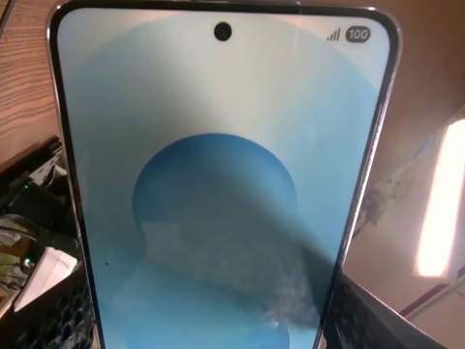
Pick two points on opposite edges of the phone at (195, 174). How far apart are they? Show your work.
Actual size ≈ 7.2 cm
Edges: (70, 174), (366, 174)
Size in the image = 366 − 70 = 296 px
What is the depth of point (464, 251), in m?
2.108
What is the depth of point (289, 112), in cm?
6.9
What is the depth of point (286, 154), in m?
0.073
